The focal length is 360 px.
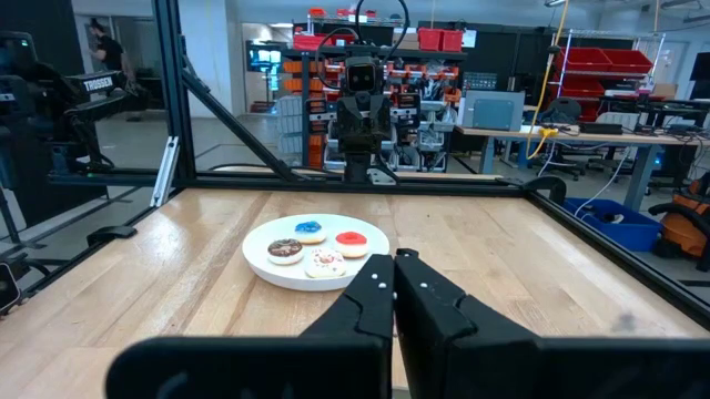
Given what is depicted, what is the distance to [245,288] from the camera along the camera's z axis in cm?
41.6

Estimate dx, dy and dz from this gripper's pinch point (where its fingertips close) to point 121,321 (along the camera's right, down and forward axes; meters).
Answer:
(-0.244, 0.101, 0.244)

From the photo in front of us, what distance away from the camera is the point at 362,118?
1.852ft

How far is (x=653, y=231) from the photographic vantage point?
2506 millimetres

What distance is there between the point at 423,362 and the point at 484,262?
457 millimetres

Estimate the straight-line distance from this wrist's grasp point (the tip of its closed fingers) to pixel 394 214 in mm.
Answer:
552

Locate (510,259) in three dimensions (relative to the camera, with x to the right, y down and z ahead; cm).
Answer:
(21.7, 8.3, 50.3)

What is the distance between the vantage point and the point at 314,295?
0.408 metres

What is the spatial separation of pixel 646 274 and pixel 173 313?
57.9 centimetres

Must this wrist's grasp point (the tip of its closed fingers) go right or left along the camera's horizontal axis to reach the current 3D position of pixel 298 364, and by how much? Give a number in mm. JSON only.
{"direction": "left", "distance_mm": 16}

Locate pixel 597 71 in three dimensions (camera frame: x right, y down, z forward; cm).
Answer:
(232.1, -125.3, 342.4)

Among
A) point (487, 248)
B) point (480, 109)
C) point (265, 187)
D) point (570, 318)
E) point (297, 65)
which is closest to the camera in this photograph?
point (570, 318)

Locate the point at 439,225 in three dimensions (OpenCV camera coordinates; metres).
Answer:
(0.142, 0.041, 0.613)

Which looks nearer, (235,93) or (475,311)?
(475,311)

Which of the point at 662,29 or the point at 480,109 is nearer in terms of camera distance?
the point at 480,109

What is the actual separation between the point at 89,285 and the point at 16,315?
0.066 metres

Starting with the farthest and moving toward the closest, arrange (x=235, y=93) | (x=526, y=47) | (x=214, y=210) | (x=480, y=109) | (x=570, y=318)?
(x=235, y=93), (x=526, y=47), (x=480, y=109), (x=214, y=210), (x=570, y=318)

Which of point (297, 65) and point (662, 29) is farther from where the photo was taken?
point (662, 29)

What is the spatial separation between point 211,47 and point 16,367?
4.987 metres

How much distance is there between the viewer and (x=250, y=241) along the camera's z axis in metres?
0.494

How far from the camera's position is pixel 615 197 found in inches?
126.59

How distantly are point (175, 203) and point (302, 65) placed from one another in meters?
2.336

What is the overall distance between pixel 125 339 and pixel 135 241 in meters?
0.233

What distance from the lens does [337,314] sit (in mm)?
66

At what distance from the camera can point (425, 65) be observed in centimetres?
244.7

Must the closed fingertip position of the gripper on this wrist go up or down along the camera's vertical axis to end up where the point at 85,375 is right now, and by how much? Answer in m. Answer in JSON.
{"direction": "down", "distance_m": 0.123}

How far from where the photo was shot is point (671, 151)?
3409mm
